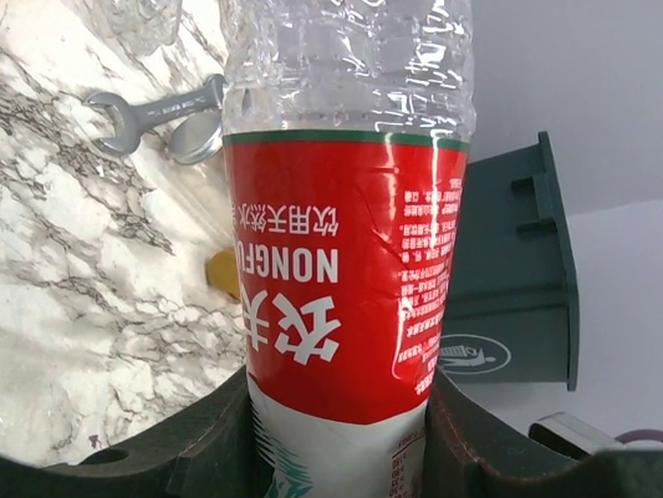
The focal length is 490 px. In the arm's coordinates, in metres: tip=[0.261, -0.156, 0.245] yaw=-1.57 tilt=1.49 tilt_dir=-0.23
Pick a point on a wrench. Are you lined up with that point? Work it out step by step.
Wrench: at (133, 120)
Spot straight below the gripper: left of the image
Error right in the image ≈ 0.074 m
Error up in the image ≈ 0.258 m
Image right, in the arm's axes = (cos(yaw), sin(yaw)) = (cos(-1.57), sin(-1.57)) = (0.001, -1.000)
Image up, in the arm's axes = (-sin(yaw), cos(yaw)) = (1.000, 0.001)
Move = error right × image right + error up × image up = 0.074 × (0.001, -1.000) + 0.258 × (1.000, 0.001) = (0.258, -0.074) m
New position = tip + move = (0.261, -0.156) + (0.258, -0.074) = (0.519, -0.230) m
Length of the move = √(0.258² + (-0.074)²) = 0.268 m
Lined up (within 0.02 m)? 0.268 ≥ 0.02, so no
